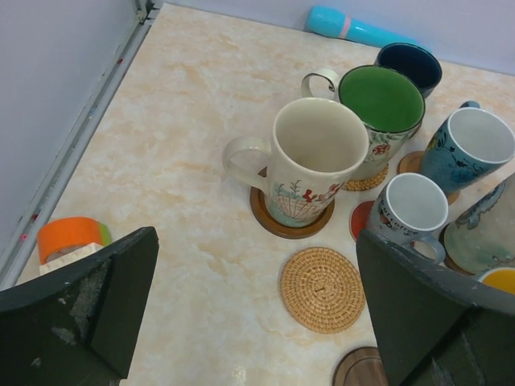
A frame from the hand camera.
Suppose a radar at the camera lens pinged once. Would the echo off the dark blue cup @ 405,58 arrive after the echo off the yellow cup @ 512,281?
yes
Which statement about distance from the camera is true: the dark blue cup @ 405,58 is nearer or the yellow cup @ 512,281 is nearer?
the yellow cup is nearer
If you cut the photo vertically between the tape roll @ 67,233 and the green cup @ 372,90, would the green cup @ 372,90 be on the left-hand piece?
no
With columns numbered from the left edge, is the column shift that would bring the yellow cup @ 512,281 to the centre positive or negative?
negative
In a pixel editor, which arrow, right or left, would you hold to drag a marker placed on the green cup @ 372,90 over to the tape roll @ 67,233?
left
